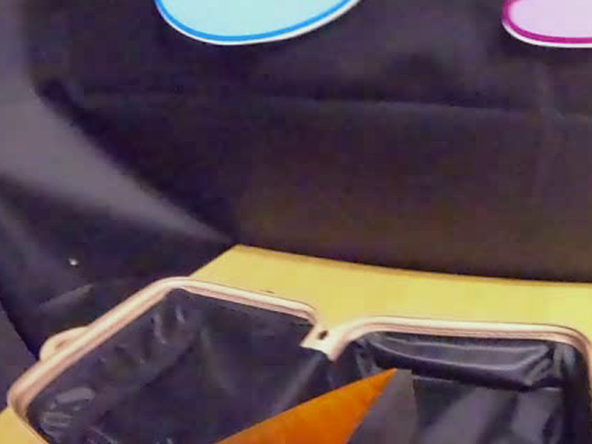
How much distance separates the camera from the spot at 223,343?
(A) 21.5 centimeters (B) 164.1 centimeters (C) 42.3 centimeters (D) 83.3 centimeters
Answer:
(C)
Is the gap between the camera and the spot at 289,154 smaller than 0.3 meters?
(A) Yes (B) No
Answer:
(B)
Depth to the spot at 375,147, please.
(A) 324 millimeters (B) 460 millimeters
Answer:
(B)
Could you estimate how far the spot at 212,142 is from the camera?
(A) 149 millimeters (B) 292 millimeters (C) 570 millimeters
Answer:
(C)
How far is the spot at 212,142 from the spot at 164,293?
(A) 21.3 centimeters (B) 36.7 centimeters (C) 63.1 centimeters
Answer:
(A)
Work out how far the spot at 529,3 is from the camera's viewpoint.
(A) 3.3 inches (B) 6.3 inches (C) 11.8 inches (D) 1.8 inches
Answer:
(C)
